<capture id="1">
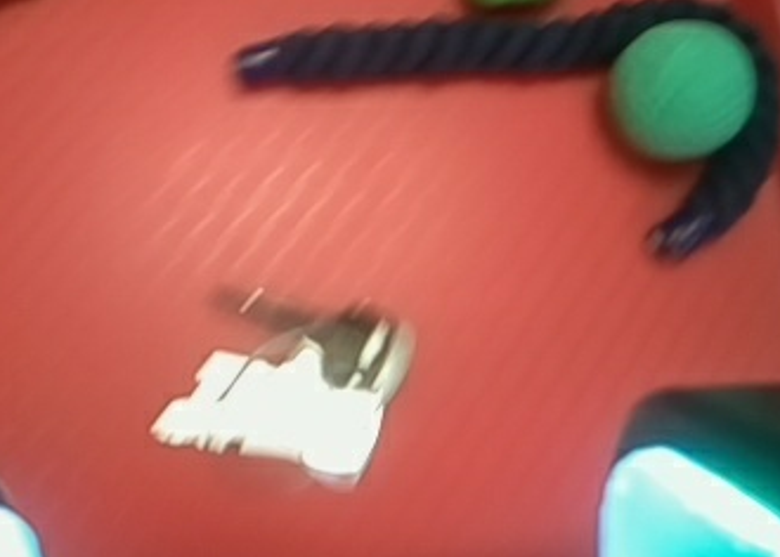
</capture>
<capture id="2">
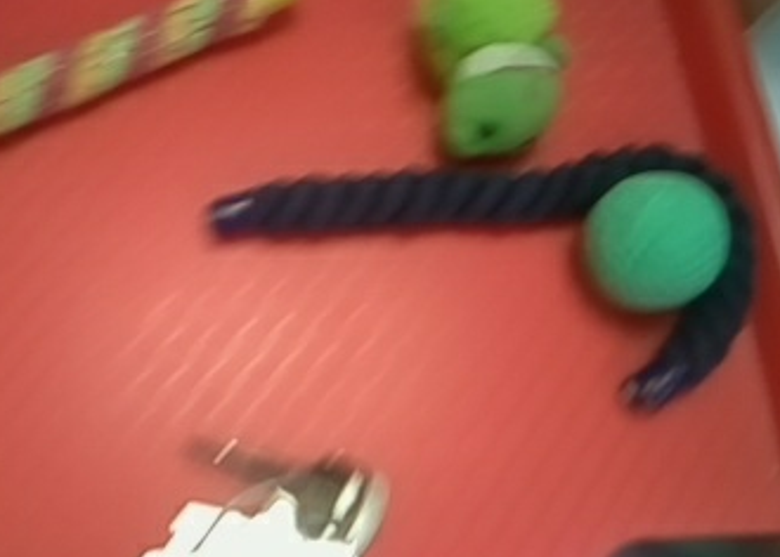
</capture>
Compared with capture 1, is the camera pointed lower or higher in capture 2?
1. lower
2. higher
2

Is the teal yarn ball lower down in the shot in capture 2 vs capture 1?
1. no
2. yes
2

